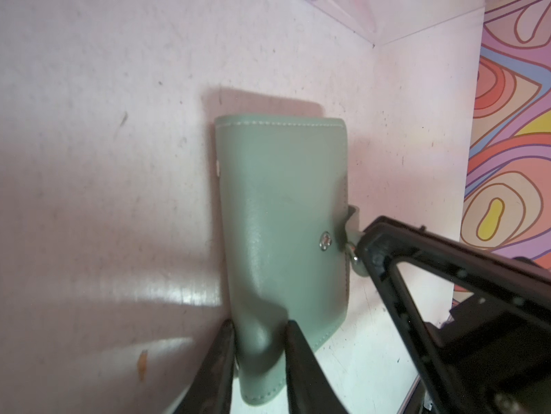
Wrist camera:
Query: So how far away from us is pixel (218,244) in this picture? In centimetres, please. Roughly is fine.
Result: 9
Query: Quick one: pixel (456,220) or pixel (407,56), which is farther out from the camera?
Result: pixel (456,220)
Query: What distance is pixel (262,204) from the camera at? In centimetres, please. Roughly is fine.
Result: 8
Query: Can you tell how far pixel (142,200) is from the camera? In centimetres, please. Roughly is fine.
Result: 7
